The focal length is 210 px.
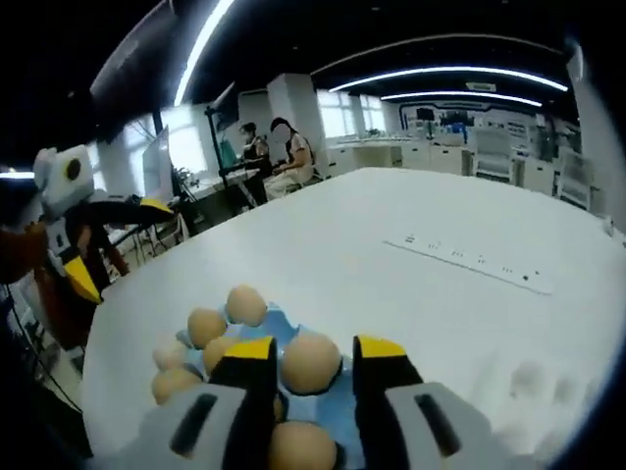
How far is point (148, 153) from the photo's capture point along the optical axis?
584mm

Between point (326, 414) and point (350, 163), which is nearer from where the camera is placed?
point (326, 414)

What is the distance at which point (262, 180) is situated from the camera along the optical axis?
2.26 m

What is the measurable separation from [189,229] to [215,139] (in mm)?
1159

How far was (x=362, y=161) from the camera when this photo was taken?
9.730ft

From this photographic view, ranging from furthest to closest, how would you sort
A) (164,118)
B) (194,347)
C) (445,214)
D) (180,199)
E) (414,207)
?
1. (164,118)
2. (180,199)
3. (414,207)
4. (445,214)
5. (194,347)

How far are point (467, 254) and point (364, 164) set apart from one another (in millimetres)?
3029

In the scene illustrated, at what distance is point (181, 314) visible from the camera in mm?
239

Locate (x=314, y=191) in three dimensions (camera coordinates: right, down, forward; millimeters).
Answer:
(5, -146, 686)

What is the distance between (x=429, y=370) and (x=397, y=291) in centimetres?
10.4

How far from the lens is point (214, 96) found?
3.43 meters

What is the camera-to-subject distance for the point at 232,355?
0.248 ft

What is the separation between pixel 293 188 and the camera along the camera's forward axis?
2.11 meters

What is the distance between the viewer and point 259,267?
1.053ft

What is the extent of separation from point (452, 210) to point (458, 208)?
0.02m

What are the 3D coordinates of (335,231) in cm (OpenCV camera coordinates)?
(4.2, -0.7, 38.8)

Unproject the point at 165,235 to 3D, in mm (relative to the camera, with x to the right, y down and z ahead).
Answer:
(-1577, -4, 1798)

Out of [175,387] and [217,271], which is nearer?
[175,387]

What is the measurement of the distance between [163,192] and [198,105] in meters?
4.23

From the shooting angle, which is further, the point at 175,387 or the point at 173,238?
the point at 173,238

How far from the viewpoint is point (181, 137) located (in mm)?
3200

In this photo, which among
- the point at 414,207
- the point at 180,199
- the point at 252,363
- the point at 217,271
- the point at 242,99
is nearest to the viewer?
the point at 252,363

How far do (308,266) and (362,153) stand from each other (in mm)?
3023
